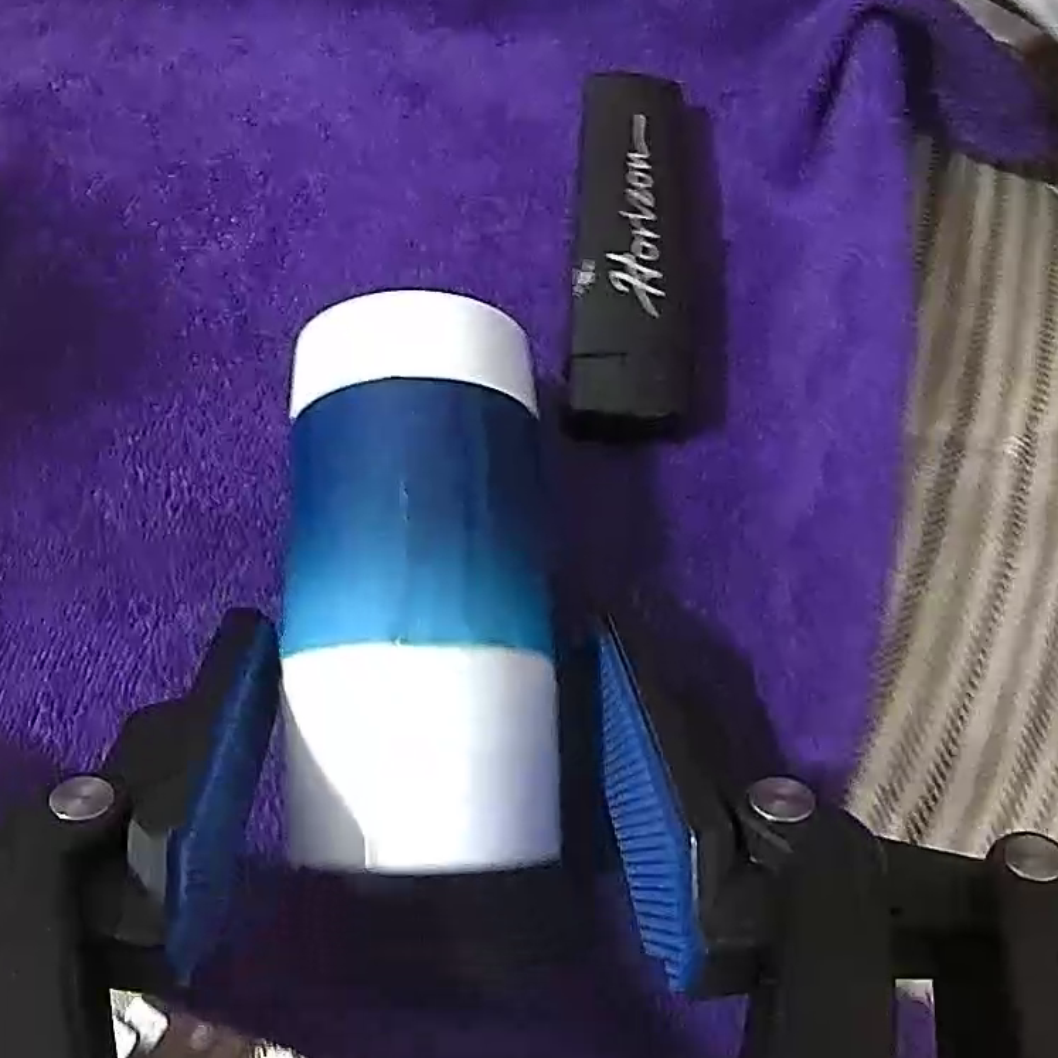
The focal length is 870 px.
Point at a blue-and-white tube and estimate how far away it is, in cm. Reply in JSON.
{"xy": [415, 581], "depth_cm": 9.9}
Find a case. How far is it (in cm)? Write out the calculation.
Pixel: (635, 262)
Edges: (573, 255), (685, 262)
Apparent span = √((685 - 573)² + (262 - 255)²) = 112 px
Physical span ≈ 2.0 cm
Depth = focal length × physical span / apparent span = 870 × 2.0 / 112 = 15.5 cm
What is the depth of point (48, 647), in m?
0.136
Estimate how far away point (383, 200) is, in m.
0.171
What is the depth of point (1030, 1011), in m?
0.045
